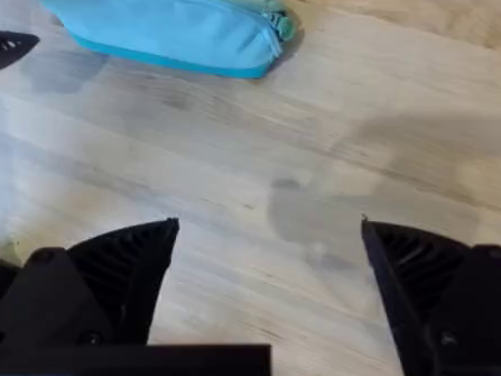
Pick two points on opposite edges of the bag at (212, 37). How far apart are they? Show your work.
Real span ≈ 20.4 cm
Endpoints: (74, 37), (290, 37)
Apparent span = 290 − 74 = 216 px
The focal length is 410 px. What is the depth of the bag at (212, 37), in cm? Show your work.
Depth = focal length × real span / apparent span = 410 × 20.4 / 216 = 38.7 cm
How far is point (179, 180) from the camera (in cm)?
44.3
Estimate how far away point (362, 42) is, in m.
0.387
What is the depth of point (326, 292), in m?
0.425
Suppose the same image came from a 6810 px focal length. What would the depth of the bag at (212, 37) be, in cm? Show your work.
Depth = focal length × real span / apparent span = 6810 × 20.4 / 216 = 643.2 cm
